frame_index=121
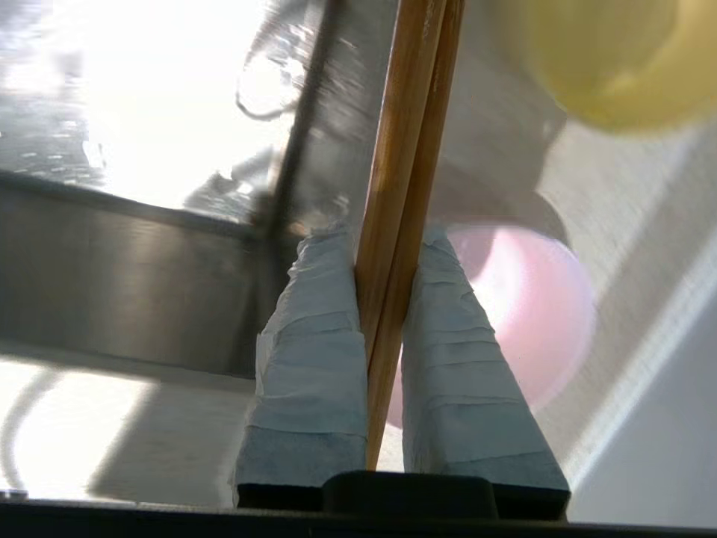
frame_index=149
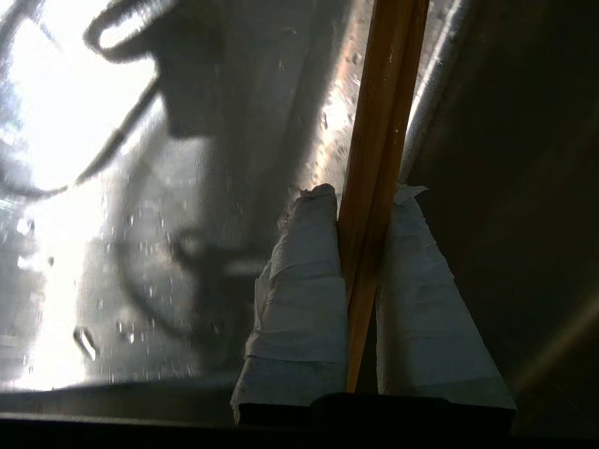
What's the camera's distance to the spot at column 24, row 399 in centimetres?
27.4
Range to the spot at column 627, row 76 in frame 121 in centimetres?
24.1
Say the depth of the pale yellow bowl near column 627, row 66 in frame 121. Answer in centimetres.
24.3
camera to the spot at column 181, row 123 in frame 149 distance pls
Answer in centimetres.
22.3
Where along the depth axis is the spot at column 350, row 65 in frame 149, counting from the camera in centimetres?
22.4
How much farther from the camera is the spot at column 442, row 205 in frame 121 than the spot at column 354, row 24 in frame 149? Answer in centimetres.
4.5
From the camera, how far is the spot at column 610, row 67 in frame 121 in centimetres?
24.1
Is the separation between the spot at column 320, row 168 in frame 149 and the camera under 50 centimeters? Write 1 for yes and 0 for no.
1
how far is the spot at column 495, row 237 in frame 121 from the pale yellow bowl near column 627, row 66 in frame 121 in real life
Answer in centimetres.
10.3
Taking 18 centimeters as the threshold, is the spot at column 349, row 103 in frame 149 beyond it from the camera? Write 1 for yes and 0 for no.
1
